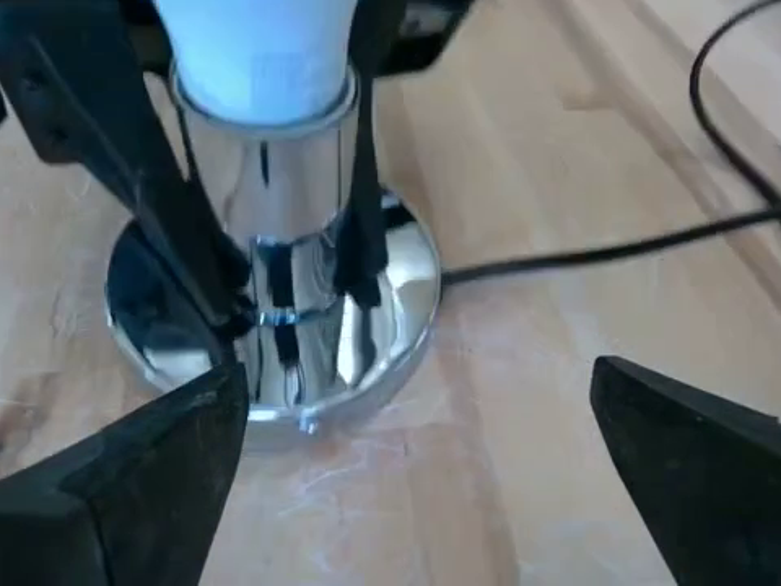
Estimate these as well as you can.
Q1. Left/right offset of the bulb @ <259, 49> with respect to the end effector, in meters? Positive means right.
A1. -0.031

